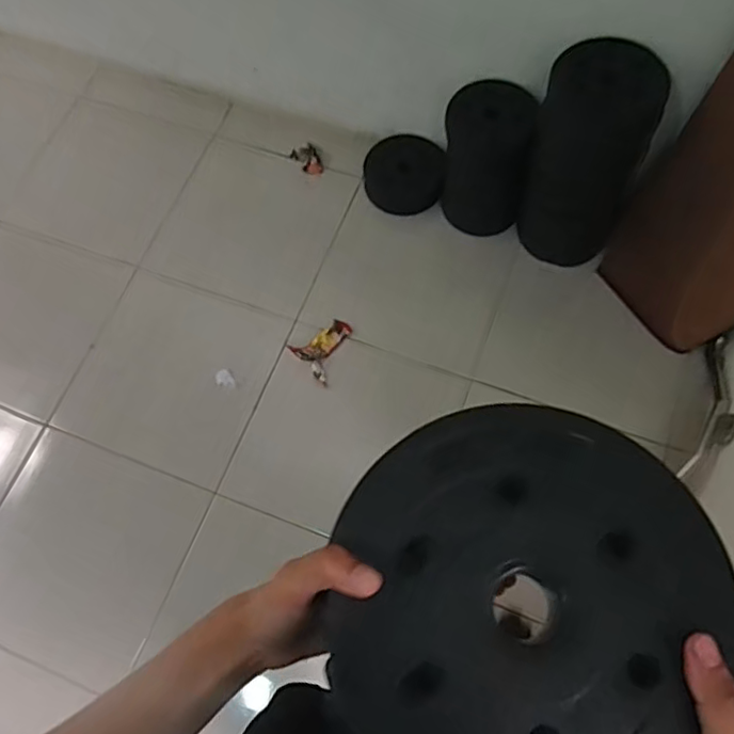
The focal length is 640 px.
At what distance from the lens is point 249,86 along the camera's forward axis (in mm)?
1580

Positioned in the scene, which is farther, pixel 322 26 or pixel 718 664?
pixel 322 26

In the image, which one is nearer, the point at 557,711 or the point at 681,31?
the point at 557,711

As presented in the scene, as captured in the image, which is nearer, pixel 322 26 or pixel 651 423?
pixel 651 423

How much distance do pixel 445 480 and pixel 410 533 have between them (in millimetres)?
29

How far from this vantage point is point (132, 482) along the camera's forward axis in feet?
4.622

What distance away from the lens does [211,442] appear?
4.448ft

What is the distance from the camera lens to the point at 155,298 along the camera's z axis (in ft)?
4.862

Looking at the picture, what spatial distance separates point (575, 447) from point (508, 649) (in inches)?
3.66

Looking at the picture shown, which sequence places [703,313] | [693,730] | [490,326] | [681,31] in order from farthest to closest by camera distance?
[490,326] → [703,313] → [681,31] → [693,730]

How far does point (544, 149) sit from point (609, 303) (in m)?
0.353

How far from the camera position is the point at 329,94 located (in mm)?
1494

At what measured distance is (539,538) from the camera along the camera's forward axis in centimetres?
28.4

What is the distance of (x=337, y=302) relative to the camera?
1.418 meters

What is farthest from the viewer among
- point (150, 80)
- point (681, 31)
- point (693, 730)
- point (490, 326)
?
point (150, 80)

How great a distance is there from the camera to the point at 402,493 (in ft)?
0.954

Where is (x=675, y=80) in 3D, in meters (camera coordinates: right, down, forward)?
(0.528, -0.490, 1.097)

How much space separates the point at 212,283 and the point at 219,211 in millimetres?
189

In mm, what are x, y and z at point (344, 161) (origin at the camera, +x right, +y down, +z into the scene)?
(-55, -491, 1531)

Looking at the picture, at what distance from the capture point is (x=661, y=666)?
263mm

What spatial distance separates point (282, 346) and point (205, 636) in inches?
43.29

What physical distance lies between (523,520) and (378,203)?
1285 mm

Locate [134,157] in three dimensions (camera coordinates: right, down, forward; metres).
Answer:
(-0.585, -0.528, 1.615)
